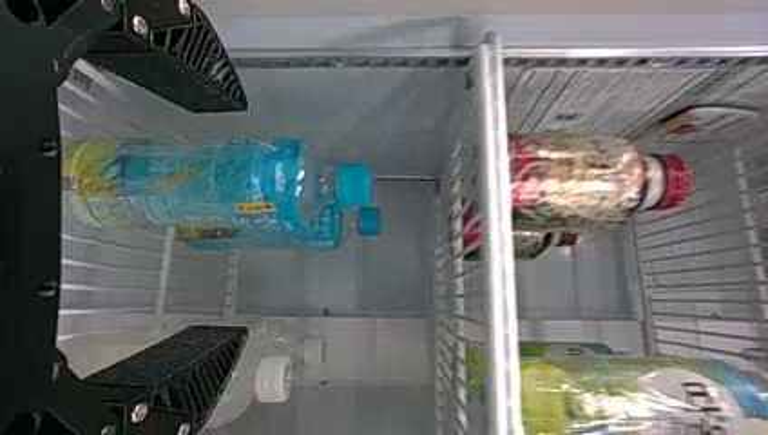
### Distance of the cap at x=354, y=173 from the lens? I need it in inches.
approximately 10.5 in

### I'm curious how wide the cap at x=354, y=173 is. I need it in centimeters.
approximately 2.4 cm

